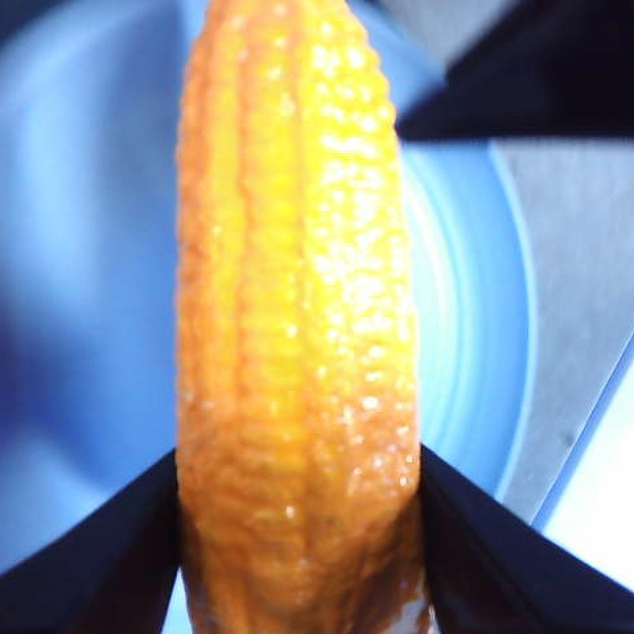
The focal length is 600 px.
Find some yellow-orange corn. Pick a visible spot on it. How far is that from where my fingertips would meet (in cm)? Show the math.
Where the fingertips would meet: at (305, 461), depth: about 12.3 cm
Yellow-orange corn: at (297, 455), depth: about 8.9 cm
Ahead = object depth - fingertip depth = 8.9 - 12.3 = -3.4 cm
Right of the fingertips: about -0.1 cm
Down from the fingertips: about -0.9 cm
Straight-line distance = sqrt(ahead^2 + right^2 + down^2) = sqrt((-3.4)^2 + (-0.1)^2 + (-0.9)^2) = 3.5 cm
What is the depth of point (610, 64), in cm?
16.1
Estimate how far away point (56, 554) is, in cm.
8.2
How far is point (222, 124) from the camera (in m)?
0.099
